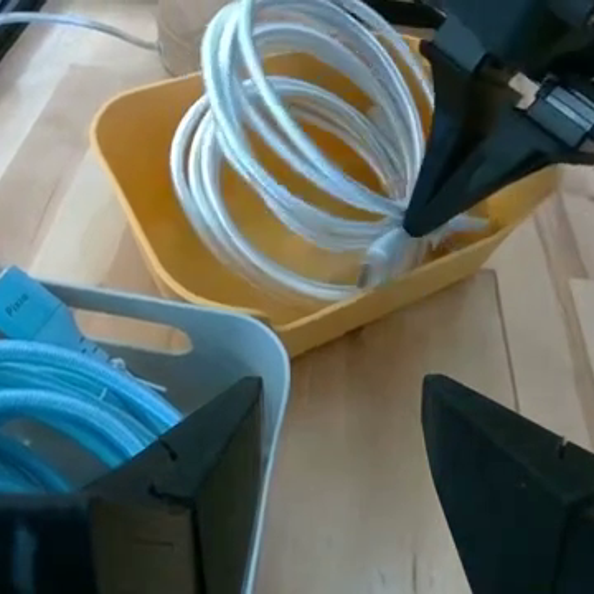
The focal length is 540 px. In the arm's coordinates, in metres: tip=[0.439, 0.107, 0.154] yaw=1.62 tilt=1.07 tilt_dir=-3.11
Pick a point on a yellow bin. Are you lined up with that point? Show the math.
Yellow bin: pixel (137, 121)
Spot straight below the gripper: (307, 579)
Offset right in the image ≈ -0.090 m
Offset up in the image ≈ 0.194 m
Image right, in the arm's axes = (cos(yaw), sin(yaw)) = (cos(1.62), sin(1.62)) = (-0.049, 0.999)
Image up, in the arm's axes = (-sin(yaw), cos(yaw)) = (-0.999, -0.049)
Move = offset right * image right + offset up * image up = -0.090 * (-0.049, 0.999) + 0.194 * (-0.999, -0.049) = (-0.189, -0.099) m
New position = tip + move = (0.439, 0.107) + (-0.189, -0.099) = (0.250, 0.008) m
Length of the move = sqrt((-0.189)^2 + (-0.099)^2) = 0.213 m
Lined up (within 0.02 m)? 0.213 >= 0.02, so no
